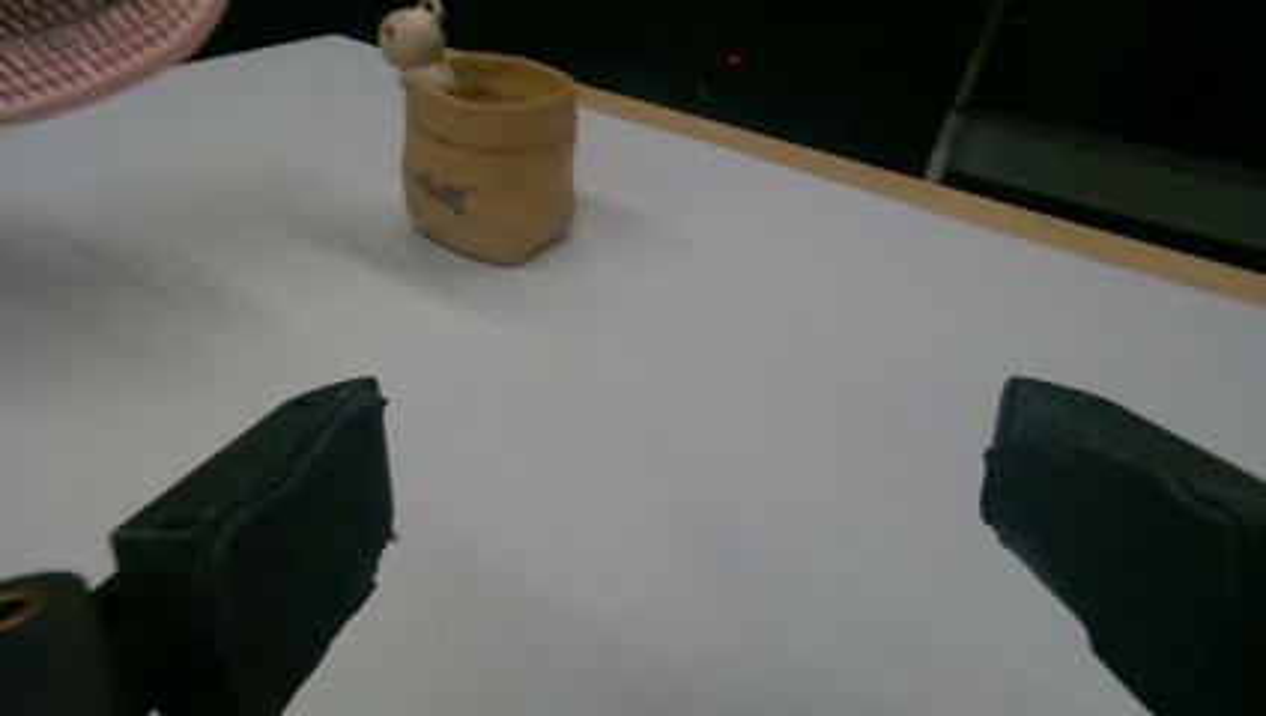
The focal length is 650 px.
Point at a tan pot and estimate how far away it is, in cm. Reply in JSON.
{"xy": [494, 156], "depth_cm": 27.5}
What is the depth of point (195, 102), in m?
0.447
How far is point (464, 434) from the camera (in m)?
0.226
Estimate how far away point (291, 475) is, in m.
0.067
